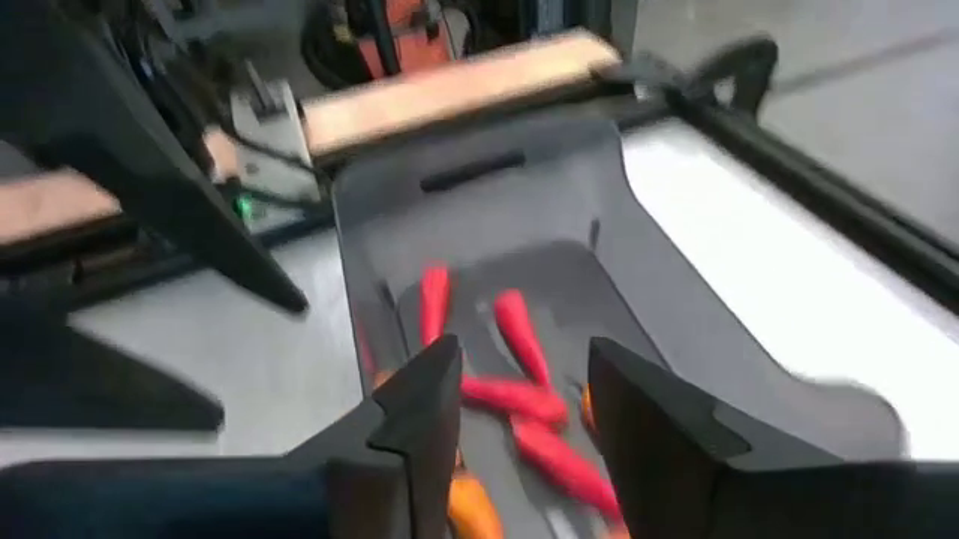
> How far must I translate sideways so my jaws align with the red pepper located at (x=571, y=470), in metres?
right by 0.024 metres
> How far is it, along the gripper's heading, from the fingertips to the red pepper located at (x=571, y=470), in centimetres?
5.6 centimetres
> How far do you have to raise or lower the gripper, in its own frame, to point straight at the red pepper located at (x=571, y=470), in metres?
down by 0.084 metres
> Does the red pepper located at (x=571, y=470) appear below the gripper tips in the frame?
yes
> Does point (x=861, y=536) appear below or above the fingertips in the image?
below
